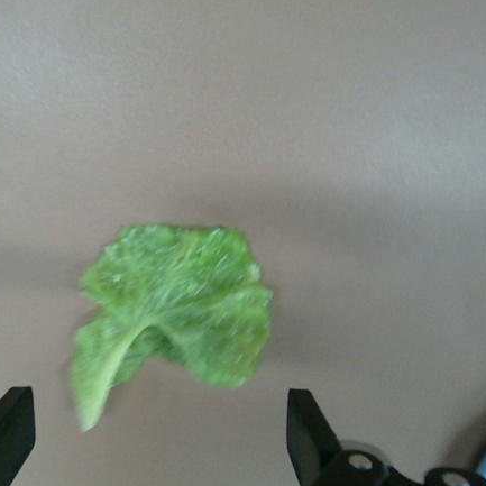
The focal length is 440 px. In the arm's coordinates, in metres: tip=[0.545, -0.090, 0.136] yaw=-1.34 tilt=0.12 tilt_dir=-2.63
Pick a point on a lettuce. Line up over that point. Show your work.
Lettuce: pixel (180, 295)
Going straight down, the gripper lands at: (165, 303)
Error right in the image ≈ 0.009 m
Error up in the image ≈ 0.005 m
Image right, in the arm's axes = (cos(yaw), sin(yaw)) = (cos(-1.34), sin(-1.34)) = (0.229, -0.973)
Image up, in the arm's axes = (-sin(yaw), cos(yaw)) = (0.973, 0.229)
Move = error right × image right + error up × image up = 0.009 × (0.229, -0.973) + 0.005 × (0.973, 0.229) = (0.007, -0.008) m
New position = tip + move = (0.545, -0.090) + (0.007, -0.008) = (0.552, -0.098) m
Distance to move = √(0.007² + (-0.008)²) = 0.011 m
Already lined up (within 0.02 m)? 0.011 < 0.02, so yes
